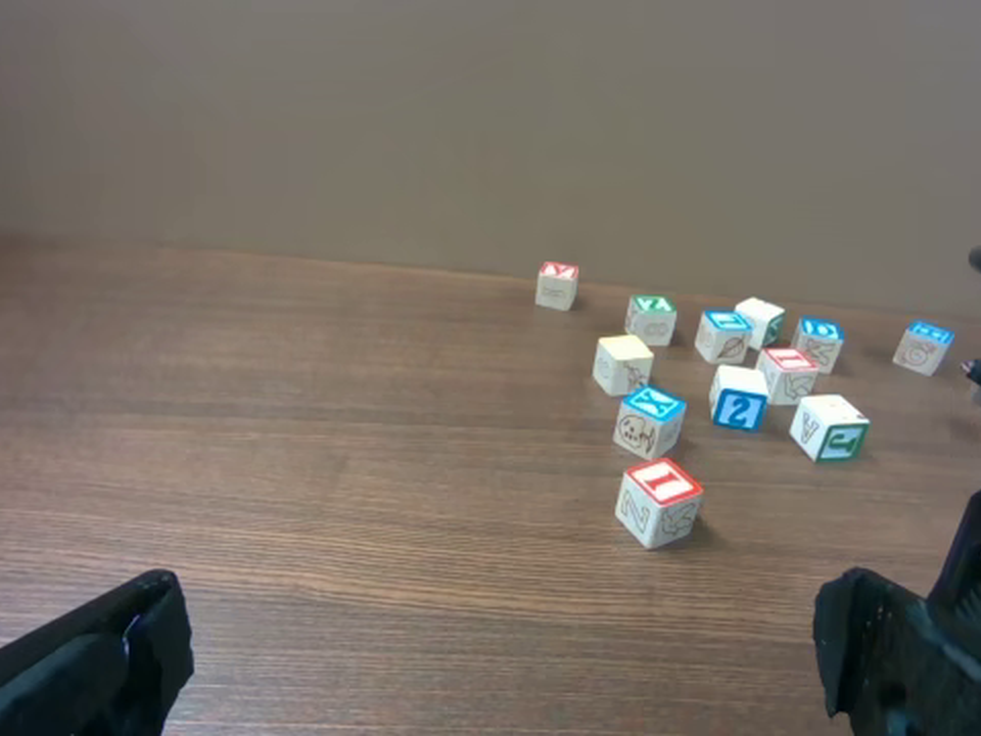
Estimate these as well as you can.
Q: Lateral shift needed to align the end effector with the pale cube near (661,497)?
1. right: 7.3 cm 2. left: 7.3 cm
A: 1
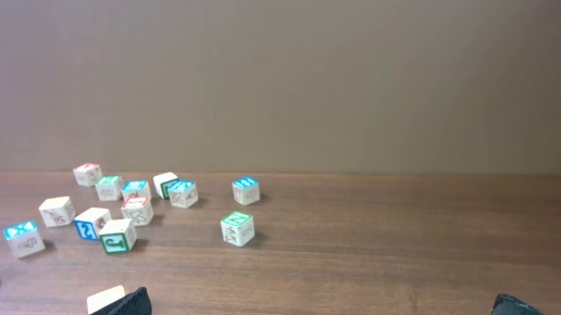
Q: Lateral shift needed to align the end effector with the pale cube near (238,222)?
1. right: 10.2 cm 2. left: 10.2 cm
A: 2
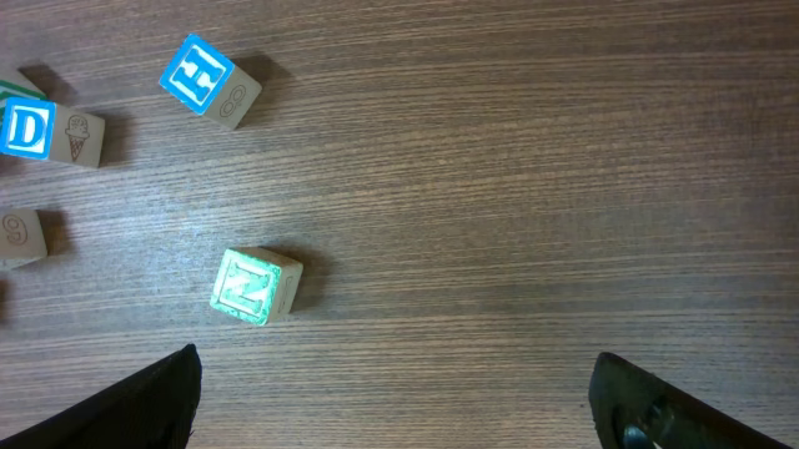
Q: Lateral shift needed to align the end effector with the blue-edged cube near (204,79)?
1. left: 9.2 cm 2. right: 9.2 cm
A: 1
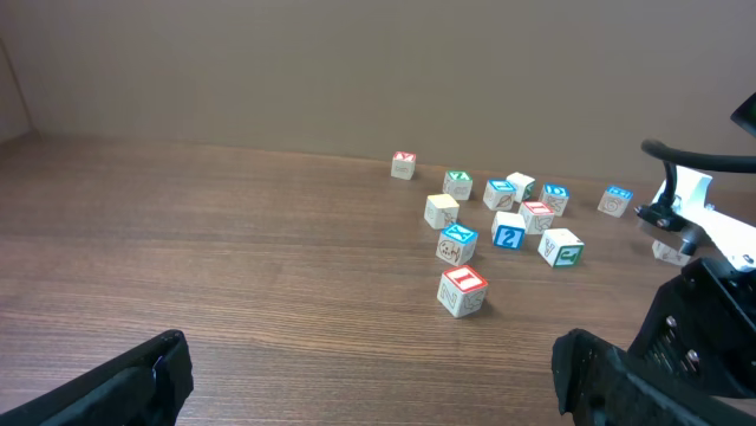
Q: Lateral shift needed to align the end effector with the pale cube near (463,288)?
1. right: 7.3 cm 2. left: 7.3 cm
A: 1
